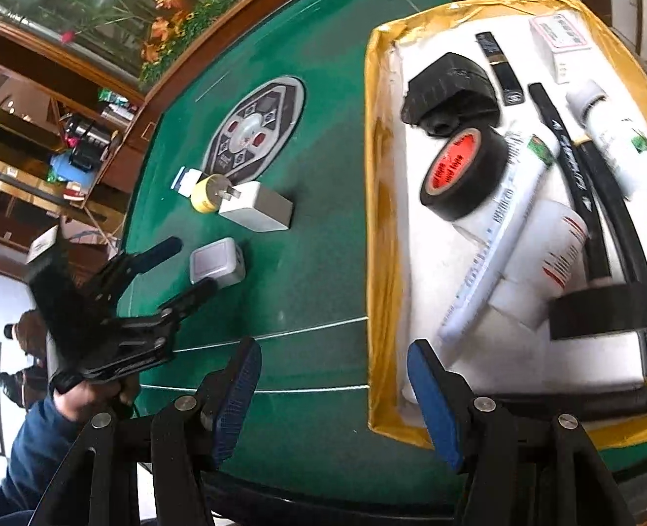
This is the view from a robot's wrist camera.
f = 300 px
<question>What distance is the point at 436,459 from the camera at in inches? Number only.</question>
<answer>5.4</answer>
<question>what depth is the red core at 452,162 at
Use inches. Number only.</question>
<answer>5.7</answer>
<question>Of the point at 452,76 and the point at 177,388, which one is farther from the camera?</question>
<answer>point at 177,388</answer>
